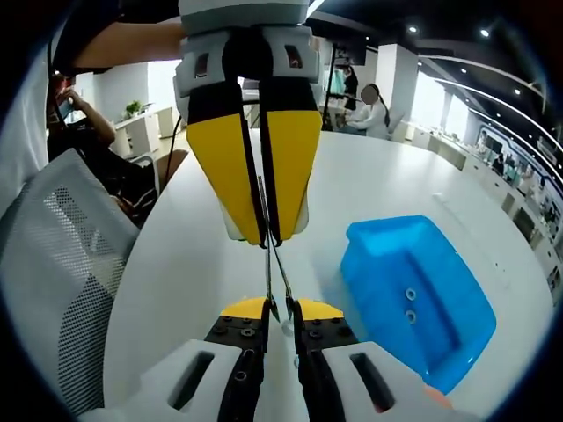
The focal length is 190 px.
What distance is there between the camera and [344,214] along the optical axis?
9.98 inches

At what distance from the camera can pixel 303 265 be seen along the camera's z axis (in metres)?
0.184

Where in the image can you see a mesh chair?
[62,263]

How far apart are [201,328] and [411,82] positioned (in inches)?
187.81

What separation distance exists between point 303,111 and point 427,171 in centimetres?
62.8

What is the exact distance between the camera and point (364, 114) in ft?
5.722

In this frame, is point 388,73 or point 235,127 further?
point 388,73

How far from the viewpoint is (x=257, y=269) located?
177 mm

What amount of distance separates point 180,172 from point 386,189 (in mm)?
414

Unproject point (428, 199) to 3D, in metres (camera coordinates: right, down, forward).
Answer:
(0.321, -0.036, 0.319)

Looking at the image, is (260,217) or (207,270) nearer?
(260,217)

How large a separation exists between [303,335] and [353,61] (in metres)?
1.968

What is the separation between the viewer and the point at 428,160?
594mm

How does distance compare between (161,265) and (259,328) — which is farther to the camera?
(161,265)

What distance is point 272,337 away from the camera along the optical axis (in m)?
0.124

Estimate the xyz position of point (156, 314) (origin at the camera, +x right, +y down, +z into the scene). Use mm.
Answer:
(-115, 90, 122)

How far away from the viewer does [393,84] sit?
259.6cm

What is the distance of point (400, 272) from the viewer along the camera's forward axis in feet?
0.573
